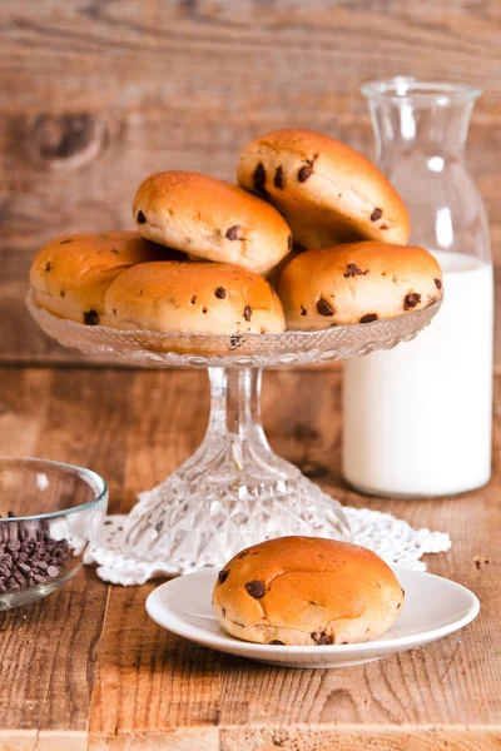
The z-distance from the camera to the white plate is 88.5 centimetres.
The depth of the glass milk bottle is 114.5 centimetres.
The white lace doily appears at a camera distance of 109.0 centimetres.
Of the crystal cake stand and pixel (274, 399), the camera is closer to the crystal cake stand.
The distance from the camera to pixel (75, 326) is 98.7 centimetres.
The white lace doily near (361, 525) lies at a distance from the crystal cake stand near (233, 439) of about 9.2 centimetres.
